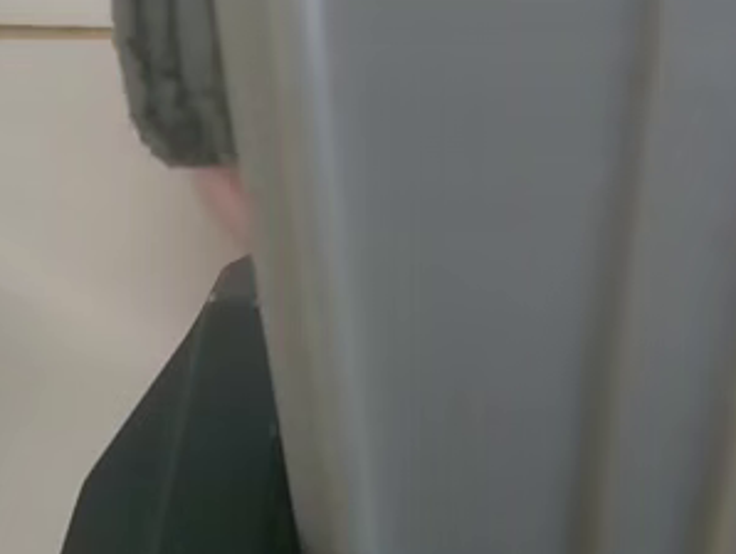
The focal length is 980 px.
1. Give the depth of the surface at x=198, y=110 relative to the camera. Give it in millimetres.
~61 mm
2. Give the depth of the surface at x=282, y=396 relative to the camera. Give it in millimetres.
~57 mm
3. At what distance from the camera does the surface at x=203, y=147 appear? Give it in millimetres.
~62 mm
4. Depth to the surface at x=171, y=401, please. Give it in millimetres.
~68 mm
5. Based on this photo, what's the distance between the surface at x=171, y=401 and the surface at x=203, y=147? Give it in millimetres.
~18 mm
6. Find the depth of the surface at x=203, y=87. Give it in millimetres.
~60 mm
